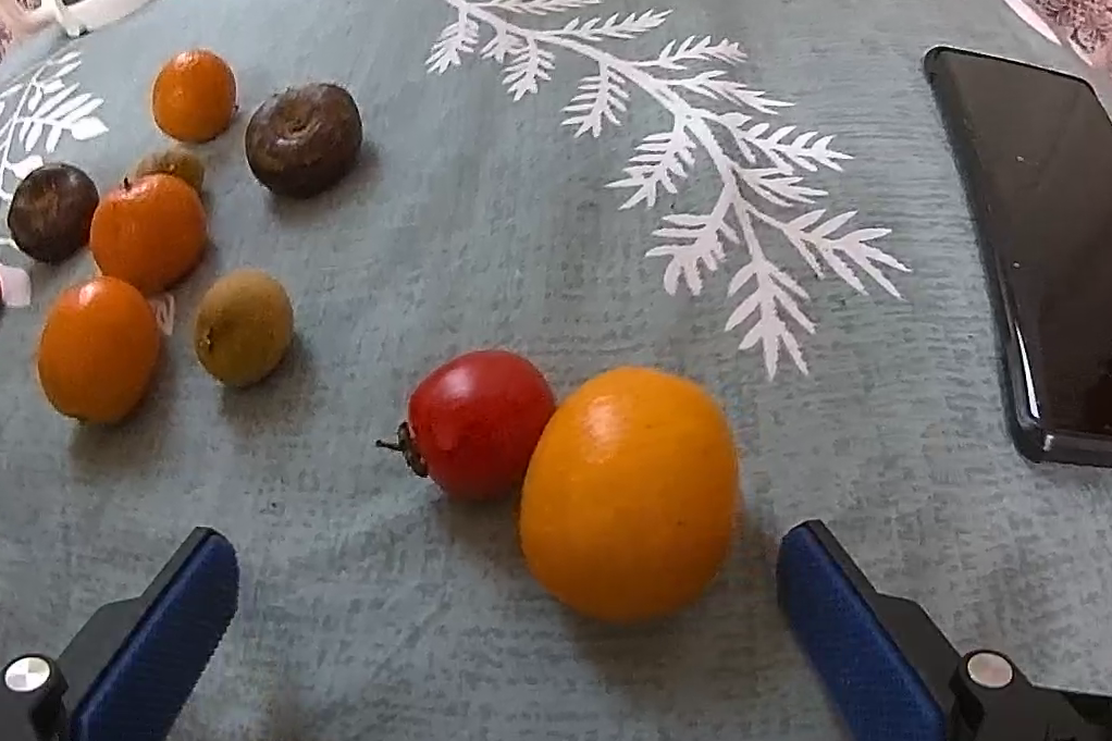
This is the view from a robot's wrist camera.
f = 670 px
distant one of the orange located at (629,488), the fruit located at (478,414): The fruit.
the orange located at (629,488) grasp width: 3.5 cm.
